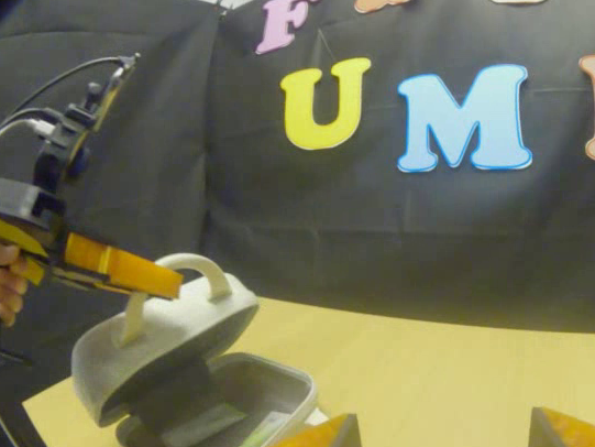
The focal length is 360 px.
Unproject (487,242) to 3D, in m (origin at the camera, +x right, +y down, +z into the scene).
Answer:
(0.410, 0.038, 0.710)

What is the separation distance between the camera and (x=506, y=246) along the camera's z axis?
2.244 feet

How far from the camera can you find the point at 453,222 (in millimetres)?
754

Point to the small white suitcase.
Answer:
(173, 374)

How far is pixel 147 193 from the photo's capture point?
1.07m

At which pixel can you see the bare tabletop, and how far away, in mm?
(459,405), 413 mm

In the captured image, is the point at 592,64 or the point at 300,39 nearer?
the point at 592,64

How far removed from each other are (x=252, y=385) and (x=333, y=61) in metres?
0.89

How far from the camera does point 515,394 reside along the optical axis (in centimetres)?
39.9

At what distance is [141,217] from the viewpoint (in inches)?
41.57

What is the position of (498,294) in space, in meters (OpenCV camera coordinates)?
(0.442, 0.172, 0.698)

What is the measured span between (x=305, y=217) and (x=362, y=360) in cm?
49.8

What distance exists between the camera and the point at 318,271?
0.98 m

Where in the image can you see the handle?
[201, 268]

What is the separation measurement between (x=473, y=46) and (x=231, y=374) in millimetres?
906

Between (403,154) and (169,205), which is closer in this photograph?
(403,154)

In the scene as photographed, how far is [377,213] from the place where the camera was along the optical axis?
34.04 inches

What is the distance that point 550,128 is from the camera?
0.61 metres

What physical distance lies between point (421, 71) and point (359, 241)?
1.657ft

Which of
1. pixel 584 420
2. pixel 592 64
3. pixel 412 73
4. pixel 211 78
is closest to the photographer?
pixel 584 420
